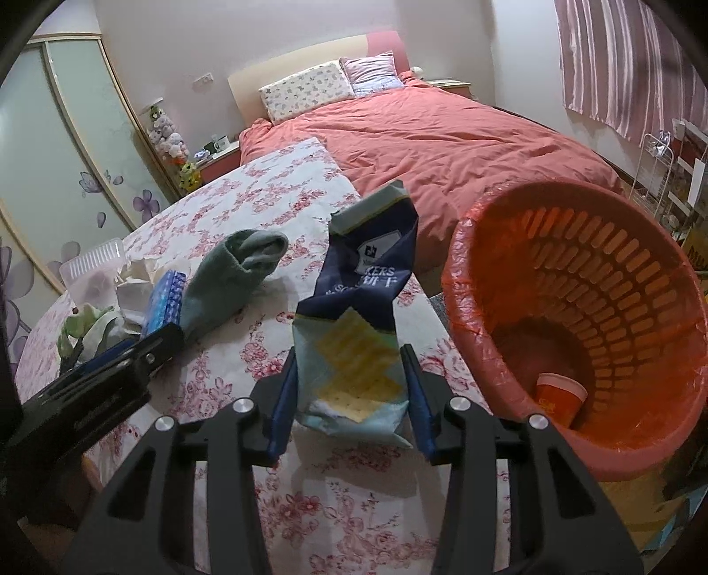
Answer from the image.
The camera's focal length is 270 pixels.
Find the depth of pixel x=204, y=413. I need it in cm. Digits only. 13.6
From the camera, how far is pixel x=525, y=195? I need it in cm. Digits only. 21.9
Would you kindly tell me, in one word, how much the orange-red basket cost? Unknown
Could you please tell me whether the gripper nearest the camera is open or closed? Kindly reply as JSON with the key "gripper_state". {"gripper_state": "open"}
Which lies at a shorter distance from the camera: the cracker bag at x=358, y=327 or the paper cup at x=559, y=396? cracker bag
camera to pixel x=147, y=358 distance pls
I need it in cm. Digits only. 10.9
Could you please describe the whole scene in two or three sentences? This is a bedroom, with a bed covered in reddish-pink bedding and a wardrobe decorated with purple flowers in the background. In front is a table with a floral cover holding a cloth and some assorted items, with an orange-red basket to its right. A black gripper reaches in from the bottom of the view, with a dark blue and pale packet at its fingers.
